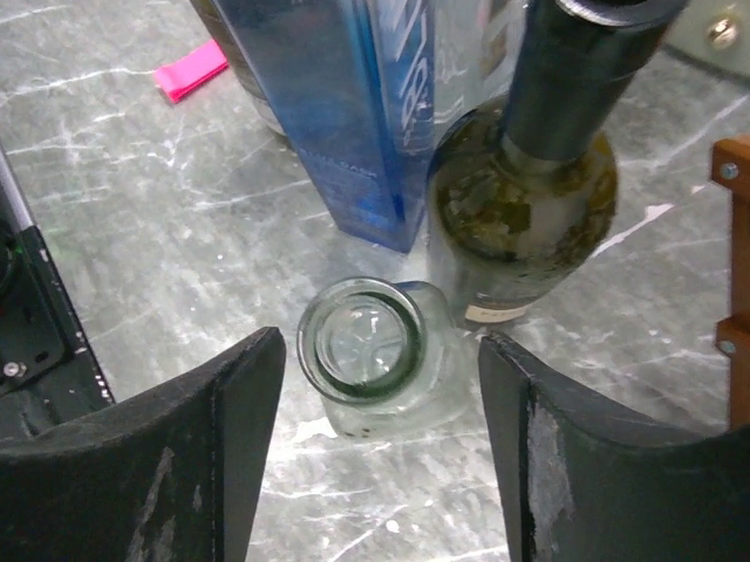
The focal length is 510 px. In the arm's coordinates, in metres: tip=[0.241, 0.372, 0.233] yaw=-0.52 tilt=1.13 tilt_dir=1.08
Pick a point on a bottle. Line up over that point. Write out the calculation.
Bottle: pixel (520, 193)
Going straight down, the gripper lands at: (381, 342)
Error right in the image ≈ 0.045 m
Error up in the image ≈ 0.050 m
Image right, in the arm's axes = (cos(yaw), sin(yaw)) = (cos(-0.52), sin(-0.52)) = (0.868, -0.497)
Image up, in the arm's axes = (-sin(yaw), cos(yaw)) = (0.497, 0.868)
Move = error right · image right + error up · image up = 0.045 · (0.868, -0.497) + 0.050 · (0.497, 0.868) = (0.064, 0.021) m
Goal = tip + move = (0.241, 0.372) + (0.064, 0.021) = (0.305, 0.393) m
Distance to move = √(0.064² + 0.021²) = 0.067 m
Lined up already (within 0.02 m)? 0.067 ≥ 0.02, so no
